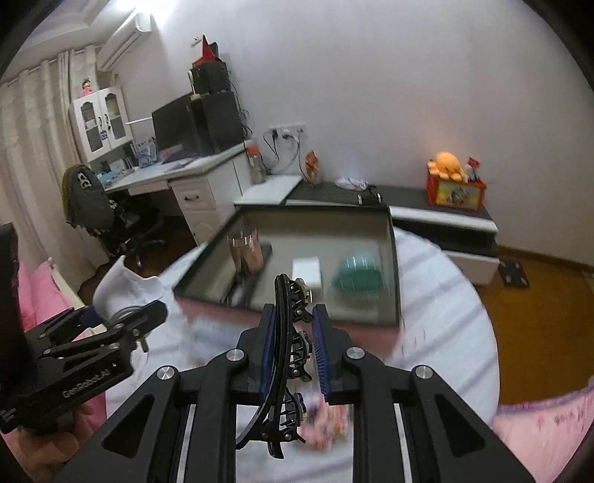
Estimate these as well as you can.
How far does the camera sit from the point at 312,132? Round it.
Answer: Approximately 126 cm.
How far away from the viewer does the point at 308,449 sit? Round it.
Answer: Maybe 16 cm.
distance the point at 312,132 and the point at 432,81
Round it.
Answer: It's about 81 cm.
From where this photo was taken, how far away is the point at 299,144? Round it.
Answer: Roughly 133 cm from the viewpoint.
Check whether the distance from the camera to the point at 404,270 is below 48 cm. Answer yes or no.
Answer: yes
